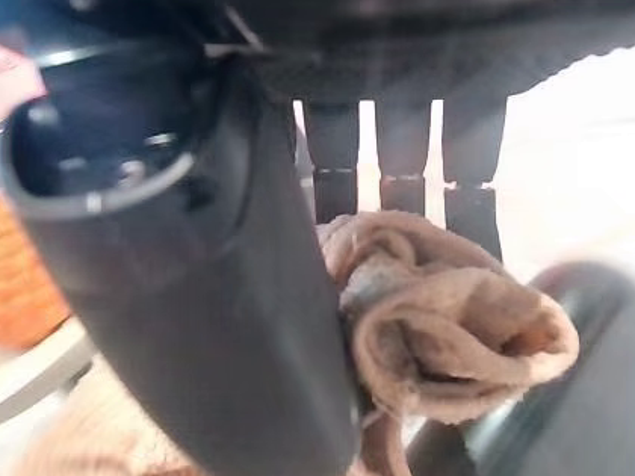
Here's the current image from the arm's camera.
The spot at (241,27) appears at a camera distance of 54 mm.
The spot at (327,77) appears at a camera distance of 64 mm.
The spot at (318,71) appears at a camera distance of 62 mm.
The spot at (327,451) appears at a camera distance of 82 mm.
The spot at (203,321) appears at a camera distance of 63 mm.
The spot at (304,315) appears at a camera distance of 71 mm.
